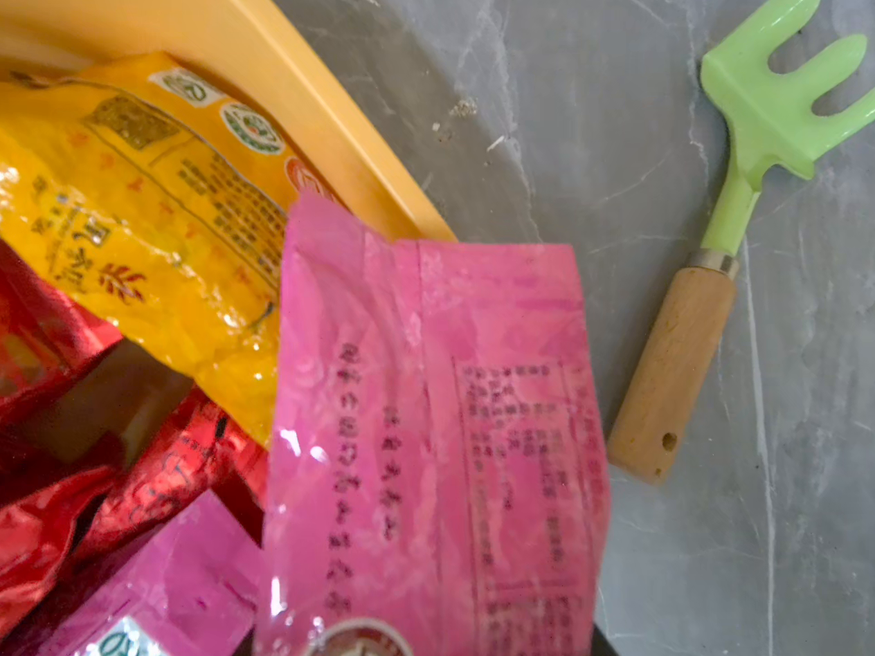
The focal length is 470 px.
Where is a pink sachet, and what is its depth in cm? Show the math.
Pixel: (437, 511)
Opposite edges: (270, 472), (606, 498)
Size in pixels = sqrt((606 - 270)^2 + (498 - 472)^2) = 337 px
Physical size: about 4.8 cm
Distance = focal length * physical size / size in pixels = 470 * 4.8 / 337 = 6.7 cm
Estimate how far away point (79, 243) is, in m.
0.08
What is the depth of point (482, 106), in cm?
17.0
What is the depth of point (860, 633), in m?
0.25
